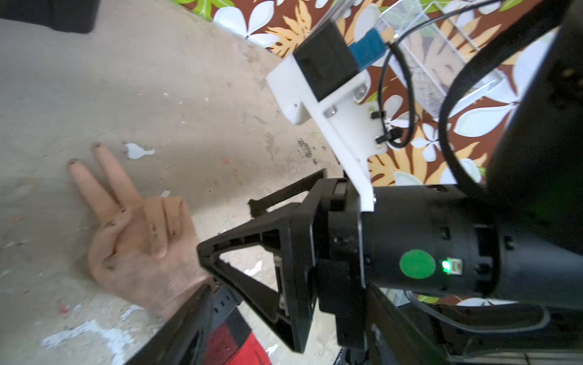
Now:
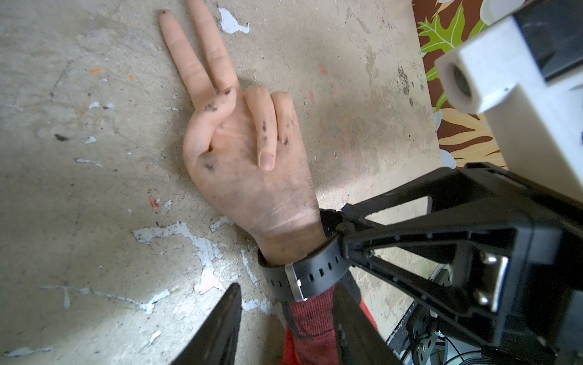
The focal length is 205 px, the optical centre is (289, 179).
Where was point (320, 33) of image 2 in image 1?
[220, 135]
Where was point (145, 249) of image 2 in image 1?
[53, 354]
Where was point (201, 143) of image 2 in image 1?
[104, 251]
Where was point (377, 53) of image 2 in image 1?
[276, 135]
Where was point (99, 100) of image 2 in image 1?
[14, 240]
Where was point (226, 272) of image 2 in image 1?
hidden
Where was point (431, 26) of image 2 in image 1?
hidden
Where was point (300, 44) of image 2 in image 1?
[202, 148]
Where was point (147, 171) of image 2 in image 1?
[57, 284]
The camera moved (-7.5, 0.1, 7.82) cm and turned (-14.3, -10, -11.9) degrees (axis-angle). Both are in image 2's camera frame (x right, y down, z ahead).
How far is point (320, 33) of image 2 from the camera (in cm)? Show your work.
Same point in image 1: (220, 135)
Lens distortion: small, but non-square pixels can throw off triangulation
Depth by eye ≈ 26.9 cm
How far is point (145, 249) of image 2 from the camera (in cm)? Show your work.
Same point in image 1: (53, 354)
Lens distortion: small, but non-square pixels can throw off triangulation
Depth by eye ≈ 13.0 cm
